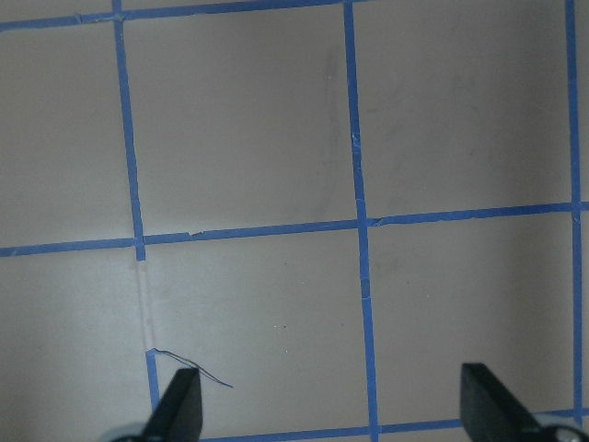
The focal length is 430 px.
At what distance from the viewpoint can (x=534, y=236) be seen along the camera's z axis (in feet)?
1.56

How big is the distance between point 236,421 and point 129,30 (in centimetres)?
44.5

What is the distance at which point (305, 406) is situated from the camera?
1.608ft

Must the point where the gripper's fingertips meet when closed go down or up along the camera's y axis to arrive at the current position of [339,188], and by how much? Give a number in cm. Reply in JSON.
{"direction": "up", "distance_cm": 9.3}

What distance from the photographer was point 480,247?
0.47 m

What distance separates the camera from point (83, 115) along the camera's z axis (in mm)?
458

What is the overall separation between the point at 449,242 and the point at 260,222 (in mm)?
210

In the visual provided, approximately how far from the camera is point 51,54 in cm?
45.1

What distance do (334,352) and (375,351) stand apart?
4.7 centimetres

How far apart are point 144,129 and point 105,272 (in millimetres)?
163

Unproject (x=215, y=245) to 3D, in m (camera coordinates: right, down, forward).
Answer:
(-0.089, 0.027, 0.472)

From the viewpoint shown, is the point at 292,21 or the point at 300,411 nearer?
the point at 292,21

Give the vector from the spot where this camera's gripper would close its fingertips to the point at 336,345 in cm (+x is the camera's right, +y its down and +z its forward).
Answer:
(3.3, 8.3, 32.4)

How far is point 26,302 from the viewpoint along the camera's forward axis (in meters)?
0.47

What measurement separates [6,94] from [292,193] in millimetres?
323

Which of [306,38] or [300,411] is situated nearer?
[306,38]

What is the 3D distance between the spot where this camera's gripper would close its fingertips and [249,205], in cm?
32.4

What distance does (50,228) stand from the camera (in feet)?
1.54

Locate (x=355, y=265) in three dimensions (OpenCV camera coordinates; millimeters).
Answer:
(66, 50, 476)

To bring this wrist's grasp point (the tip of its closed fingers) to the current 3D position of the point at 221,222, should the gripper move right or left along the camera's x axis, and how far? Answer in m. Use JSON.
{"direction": "left", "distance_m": 0.094}

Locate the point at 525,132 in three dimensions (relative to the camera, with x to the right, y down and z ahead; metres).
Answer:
(0.248, -0.097, 0.464)

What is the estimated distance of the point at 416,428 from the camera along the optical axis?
19.45 inches

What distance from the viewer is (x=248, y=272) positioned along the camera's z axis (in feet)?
1.56

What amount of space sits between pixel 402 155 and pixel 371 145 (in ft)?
0.12
